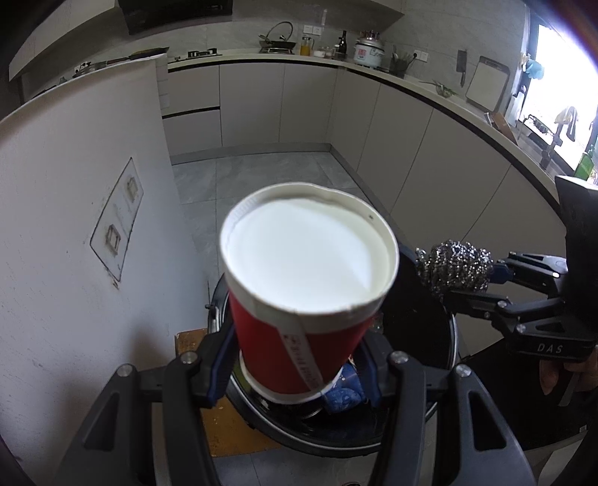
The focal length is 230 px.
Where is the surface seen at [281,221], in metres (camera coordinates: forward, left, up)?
(0.074, 0.003, 0.011)

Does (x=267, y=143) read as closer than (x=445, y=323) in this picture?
No

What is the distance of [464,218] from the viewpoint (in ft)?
2.346

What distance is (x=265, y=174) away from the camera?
1503mm

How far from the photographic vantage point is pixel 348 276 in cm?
6.2

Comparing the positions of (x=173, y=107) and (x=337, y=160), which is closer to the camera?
(x=173, y=107)

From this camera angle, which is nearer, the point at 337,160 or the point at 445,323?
the point at 445,323

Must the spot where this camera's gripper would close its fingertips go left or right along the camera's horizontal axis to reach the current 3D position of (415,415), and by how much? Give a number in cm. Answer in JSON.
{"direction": "right", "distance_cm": 3.5}

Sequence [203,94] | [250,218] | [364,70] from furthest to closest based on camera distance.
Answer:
[203,94]
[364,70]
[250,218]

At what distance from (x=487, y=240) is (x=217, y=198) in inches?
55.13

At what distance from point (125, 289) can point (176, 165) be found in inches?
65.10

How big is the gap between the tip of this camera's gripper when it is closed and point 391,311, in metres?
0.209

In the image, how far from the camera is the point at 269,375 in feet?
0.288

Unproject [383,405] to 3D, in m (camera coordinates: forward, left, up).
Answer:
(0.062, -0.031, -0.052)

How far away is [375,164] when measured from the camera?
48.30 inches

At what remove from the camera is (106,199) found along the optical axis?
20.7 centimetres

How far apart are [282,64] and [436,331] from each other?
165.4 centimetres

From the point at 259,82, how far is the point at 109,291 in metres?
1.571

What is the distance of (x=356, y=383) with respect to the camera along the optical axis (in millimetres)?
250

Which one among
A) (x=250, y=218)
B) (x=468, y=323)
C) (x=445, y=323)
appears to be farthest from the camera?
(x=468, y=323)

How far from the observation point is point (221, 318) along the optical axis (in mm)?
180

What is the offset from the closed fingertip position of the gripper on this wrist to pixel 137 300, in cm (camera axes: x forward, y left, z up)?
(14.2, 22.4, -3.0)

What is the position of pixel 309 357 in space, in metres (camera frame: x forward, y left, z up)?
(0.071, -0.006, -0.034)

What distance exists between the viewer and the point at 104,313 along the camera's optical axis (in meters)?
0.180

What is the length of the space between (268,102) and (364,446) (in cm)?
174.4

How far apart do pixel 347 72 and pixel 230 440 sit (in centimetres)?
186.2

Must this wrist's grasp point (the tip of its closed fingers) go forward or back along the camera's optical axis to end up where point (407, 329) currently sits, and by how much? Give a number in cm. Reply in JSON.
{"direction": "forward", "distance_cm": 12.4}
